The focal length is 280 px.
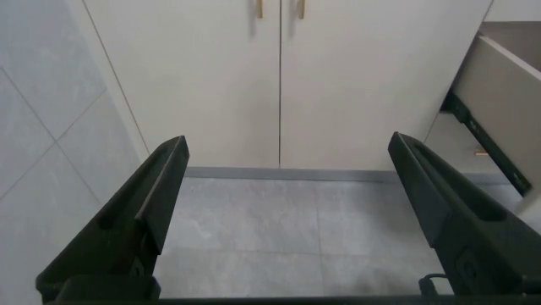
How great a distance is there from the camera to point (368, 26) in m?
0.577

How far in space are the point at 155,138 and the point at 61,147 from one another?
284 mm

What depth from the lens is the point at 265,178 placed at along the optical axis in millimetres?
1033

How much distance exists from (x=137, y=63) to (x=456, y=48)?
74.6cm

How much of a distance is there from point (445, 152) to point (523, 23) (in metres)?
0.366

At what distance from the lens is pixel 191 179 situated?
1.045 metres

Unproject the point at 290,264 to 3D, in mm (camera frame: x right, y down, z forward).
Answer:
(59, 315, 783)

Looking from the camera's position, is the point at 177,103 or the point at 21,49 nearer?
the point at 21,49

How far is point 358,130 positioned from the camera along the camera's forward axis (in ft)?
2.538

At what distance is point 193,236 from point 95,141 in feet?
1.300

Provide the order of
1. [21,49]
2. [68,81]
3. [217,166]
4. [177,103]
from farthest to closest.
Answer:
[217,166] → [177,103] → [68,81] → [21,49]

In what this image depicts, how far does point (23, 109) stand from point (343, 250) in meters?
0.826

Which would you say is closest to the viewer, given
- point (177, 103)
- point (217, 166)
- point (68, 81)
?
point (68, 81)

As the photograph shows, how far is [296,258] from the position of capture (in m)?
0.795

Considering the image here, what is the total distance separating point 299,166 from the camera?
2.937ft

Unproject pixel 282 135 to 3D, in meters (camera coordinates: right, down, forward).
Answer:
(0.038, -0.057, 0.808)

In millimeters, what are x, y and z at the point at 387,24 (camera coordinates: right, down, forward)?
(249, -275, 573)

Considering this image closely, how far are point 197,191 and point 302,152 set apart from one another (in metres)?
0.420

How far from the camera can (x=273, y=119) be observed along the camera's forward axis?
766 millimetres

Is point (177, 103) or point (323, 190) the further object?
point (323, 190)

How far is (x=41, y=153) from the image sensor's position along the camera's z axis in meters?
0.527

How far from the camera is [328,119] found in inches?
29.66
